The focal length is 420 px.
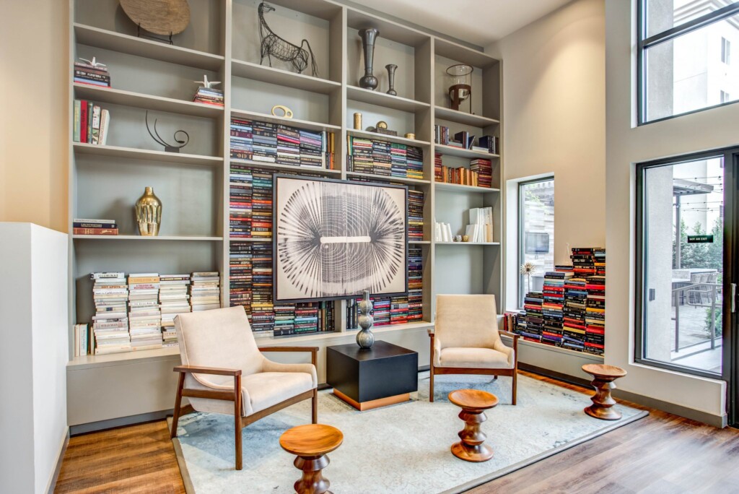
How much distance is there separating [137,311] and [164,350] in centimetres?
36

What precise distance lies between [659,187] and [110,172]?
4.41 m

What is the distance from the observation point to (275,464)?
251cm

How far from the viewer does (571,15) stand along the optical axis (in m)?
4.31

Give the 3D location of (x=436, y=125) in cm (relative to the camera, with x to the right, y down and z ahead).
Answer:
(76, -139, 485)

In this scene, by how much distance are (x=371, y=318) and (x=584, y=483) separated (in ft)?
6.48

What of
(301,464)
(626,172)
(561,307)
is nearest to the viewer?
(301,464)

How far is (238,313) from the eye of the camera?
10.8ft

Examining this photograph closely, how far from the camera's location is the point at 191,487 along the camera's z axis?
2248 millimetres

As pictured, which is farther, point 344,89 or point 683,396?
point 344,89

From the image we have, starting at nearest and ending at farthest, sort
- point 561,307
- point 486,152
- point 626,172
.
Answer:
point 626,172 → point 561,307 → point 486,152

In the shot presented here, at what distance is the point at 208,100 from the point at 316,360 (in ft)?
7.46

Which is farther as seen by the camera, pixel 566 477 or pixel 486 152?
pixel 486 152

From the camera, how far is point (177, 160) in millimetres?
3508

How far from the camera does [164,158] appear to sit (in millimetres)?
3412

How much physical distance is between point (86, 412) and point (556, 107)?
4.97 meters

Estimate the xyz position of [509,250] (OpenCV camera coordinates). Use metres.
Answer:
(1.68, 0.05, 5.07)

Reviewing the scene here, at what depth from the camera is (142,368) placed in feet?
10.0

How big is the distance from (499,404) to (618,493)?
1.26 m

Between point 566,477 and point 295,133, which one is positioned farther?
point 295,133

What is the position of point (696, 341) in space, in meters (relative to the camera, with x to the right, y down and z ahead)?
(2.52, 0.73, 3.27)

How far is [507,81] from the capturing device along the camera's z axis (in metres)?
5.04

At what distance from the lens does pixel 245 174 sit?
12.2 feet
